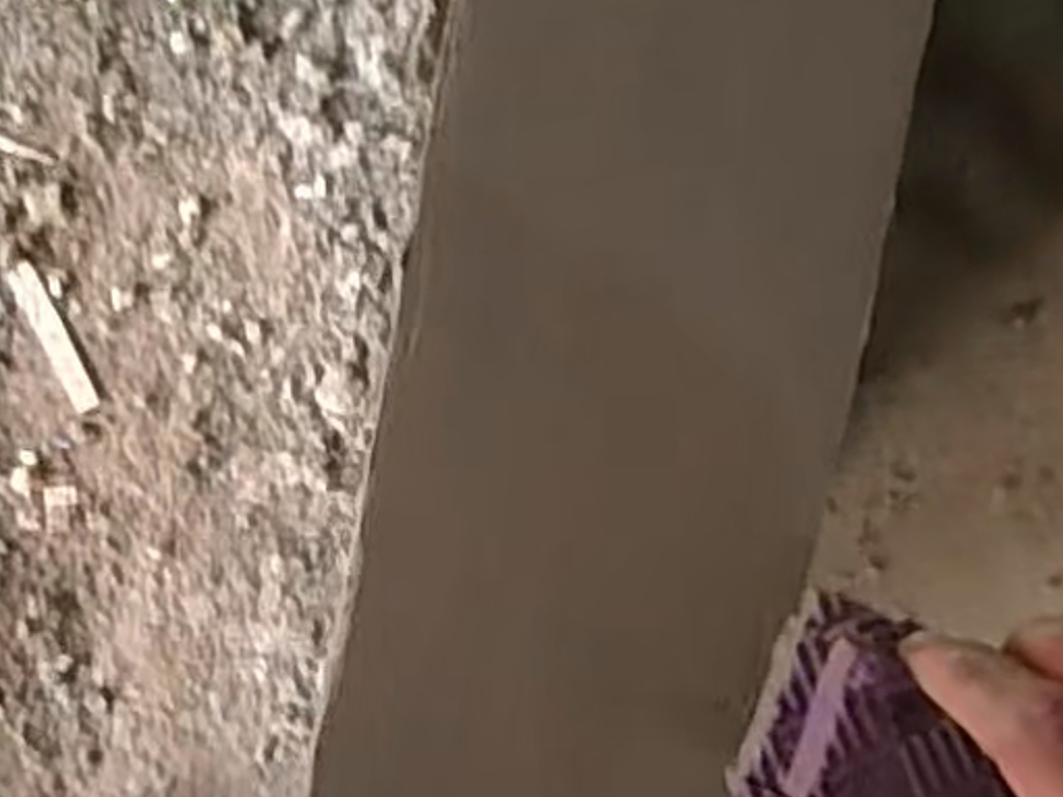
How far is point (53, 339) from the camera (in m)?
1.05
